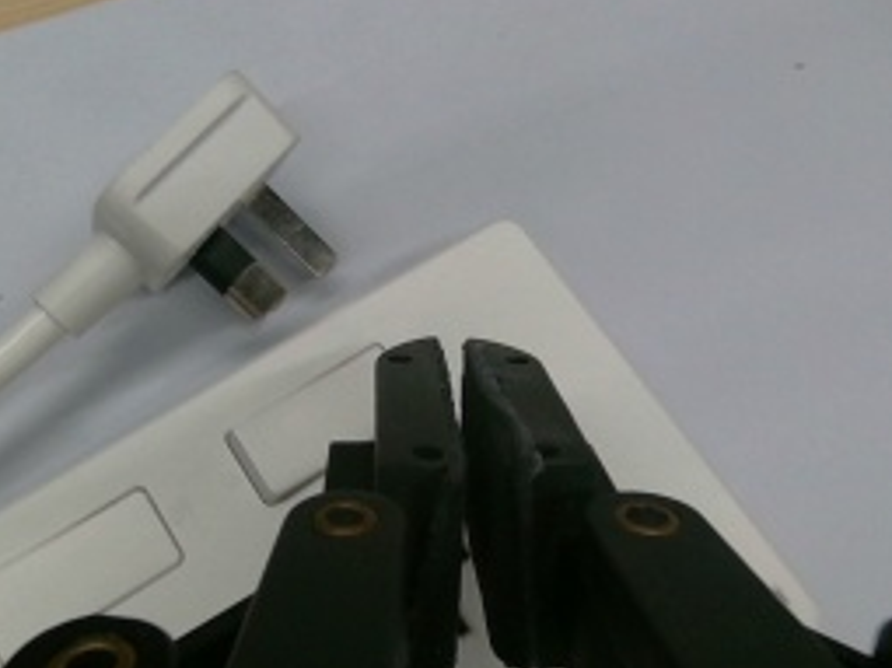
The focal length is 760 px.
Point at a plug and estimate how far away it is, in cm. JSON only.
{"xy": [190, 197], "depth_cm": 12.5}
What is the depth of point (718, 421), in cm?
15.0
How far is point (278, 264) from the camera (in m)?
0.157
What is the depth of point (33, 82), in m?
0.170
